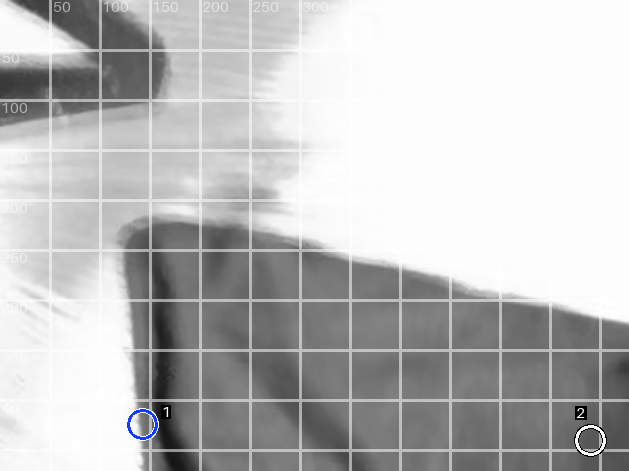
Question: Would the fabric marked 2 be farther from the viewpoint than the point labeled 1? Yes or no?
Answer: no

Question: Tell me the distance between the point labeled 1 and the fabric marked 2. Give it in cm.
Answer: approx. 17.3 centimeters

